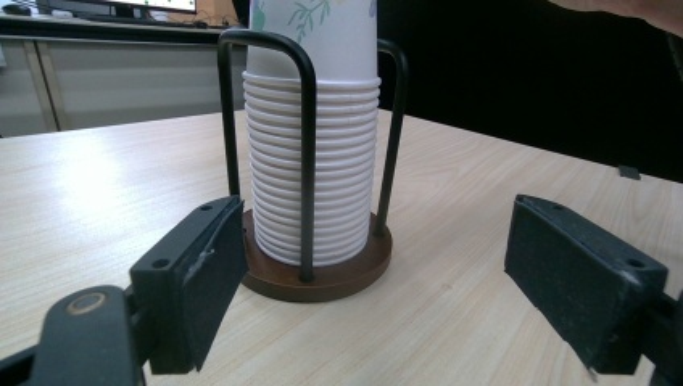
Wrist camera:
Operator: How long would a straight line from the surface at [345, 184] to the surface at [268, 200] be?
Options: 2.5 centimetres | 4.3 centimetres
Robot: 4.3 centimetres
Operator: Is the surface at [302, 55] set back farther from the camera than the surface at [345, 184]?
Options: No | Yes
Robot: No
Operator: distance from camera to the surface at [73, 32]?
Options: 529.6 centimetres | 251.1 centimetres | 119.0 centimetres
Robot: 119.0 centimetres
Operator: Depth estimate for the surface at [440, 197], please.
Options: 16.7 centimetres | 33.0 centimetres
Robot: 33.0 centimetres
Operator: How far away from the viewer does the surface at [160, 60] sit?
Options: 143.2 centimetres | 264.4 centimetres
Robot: 143.2 centimetres
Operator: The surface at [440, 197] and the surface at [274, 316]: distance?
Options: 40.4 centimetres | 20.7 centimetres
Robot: 20.7 centimetres
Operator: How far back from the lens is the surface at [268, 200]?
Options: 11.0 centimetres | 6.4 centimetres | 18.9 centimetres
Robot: 18.9 centimetres
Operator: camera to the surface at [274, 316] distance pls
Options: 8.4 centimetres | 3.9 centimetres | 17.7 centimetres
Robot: 17.7 centimetres
